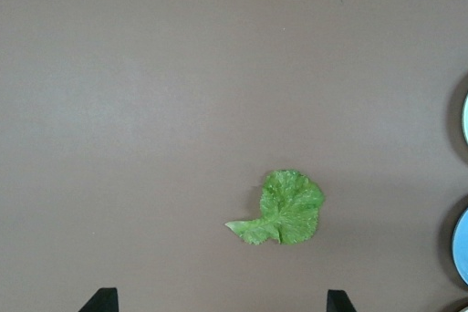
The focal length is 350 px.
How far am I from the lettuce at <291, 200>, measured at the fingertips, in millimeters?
450 mm.
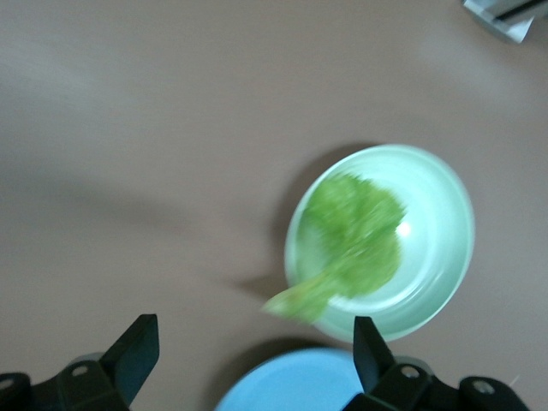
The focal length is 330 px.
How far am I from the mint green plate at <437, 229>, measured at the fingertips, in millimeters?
265 mm.
